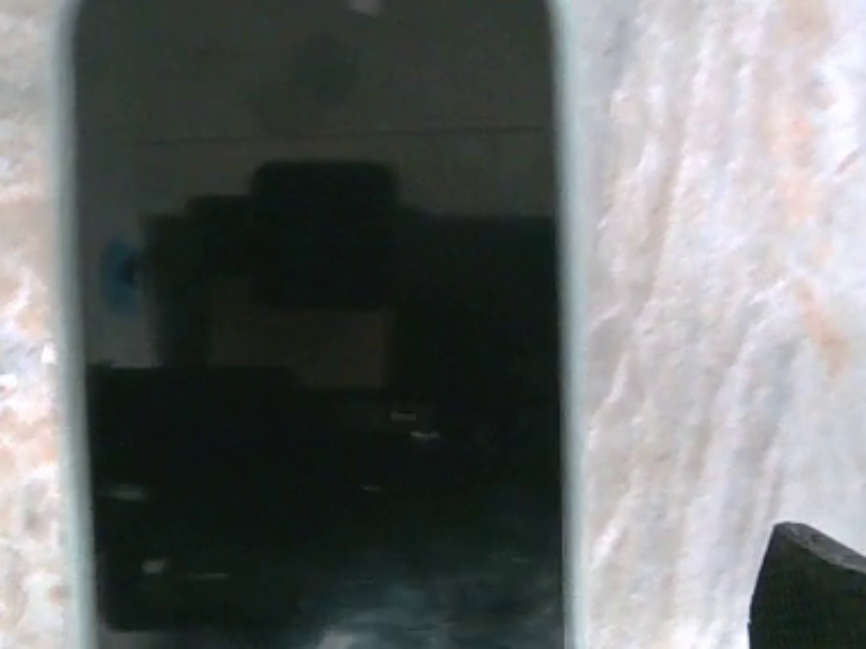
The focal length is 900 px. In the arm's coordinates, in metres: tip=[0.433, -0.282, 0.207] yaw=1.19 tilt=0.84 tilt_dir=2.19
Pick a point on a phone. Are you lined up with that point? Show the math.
Phone: at (316, 380)
Going straight down, the gripper lands at: (193, 548)
Gap right in the image ≈ 0.013 m
Gap up in the image ≈ 0.024 m
Image right, in the arm's axes = (cos(yaw), sin(yaw)) = (cos(1.19), sin(1.19)) = (0.372, 0.928)
Image up, in the arm's axes = (-sin(yaw), cos(yaw)) = (-0.928, 0.372)
Move = gap right × image right + gap up × image up = 0.013 × (0.372, 0.928) + 0.024 × (-0.928, 0.372) = (-0.017, 0.021) m
Target = tip + move = (0.433, -0.282) + (-0.017, 0.021) = (0.416, -0.261) m
Length of the move = √((-0.017)² + 0.021²) = 0.027 m
Lined up (within 0.02 m)? 0.027 ≥ 0.02, so no
